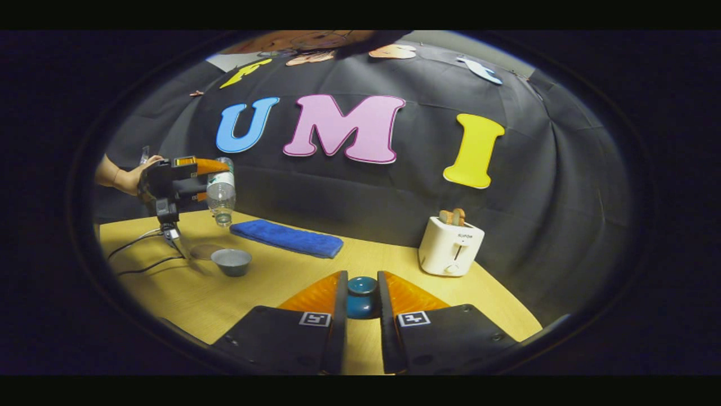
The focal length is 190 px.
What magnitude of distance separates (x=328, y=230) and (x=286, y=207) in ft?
0.627

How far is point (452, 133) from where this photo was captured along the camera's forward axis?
48.9 centimetres

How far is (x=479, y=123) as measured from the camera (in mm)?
454

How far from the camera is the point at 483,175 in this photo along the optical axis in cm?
47.6

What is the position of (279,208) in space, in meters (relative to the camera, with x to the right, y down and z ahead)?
(-0.322, 0.005, 0.648)

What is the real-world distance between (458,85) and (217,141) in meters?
1.096

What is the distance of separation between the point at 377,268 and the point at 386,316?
1.174 feet

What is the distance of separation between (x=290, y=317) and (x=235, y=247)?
45.0 cm

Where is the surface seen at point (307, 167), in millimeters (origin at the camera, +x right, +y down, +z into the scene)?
(-190, -159, 585)

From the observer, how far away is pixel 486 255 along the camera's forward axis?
0.507 m

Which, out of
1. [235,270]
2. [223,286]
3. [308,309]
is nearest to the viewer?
[308,309]

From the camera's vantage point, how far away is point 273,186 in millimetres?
625

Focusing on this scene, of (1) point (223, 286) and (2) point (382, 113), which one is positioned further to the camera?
(2) point (382, 113)

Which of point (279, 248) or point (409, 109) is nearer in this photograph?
point (279, 248)

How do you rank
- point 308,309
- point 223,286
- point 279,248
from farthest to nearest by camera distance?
1. point 279,248
2. point 223,286
3. point 308,309

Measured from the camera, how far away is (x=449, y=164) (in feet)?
1.649

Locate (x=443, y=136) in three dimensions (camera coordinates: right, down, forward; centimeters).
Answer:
(26.4, -26.1, 49.6)

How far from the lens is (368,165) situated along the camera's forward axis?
55.0 centimetres

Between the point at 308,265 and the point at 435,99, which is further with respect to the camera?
the point at 435,99

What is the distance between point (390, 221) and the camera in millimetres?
583

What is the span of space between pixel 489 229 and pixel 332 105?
29.32 inches

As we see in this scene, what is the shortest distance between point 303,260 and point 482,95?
35.25 inches

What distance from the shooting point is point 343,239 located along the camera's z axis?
0.613 metres
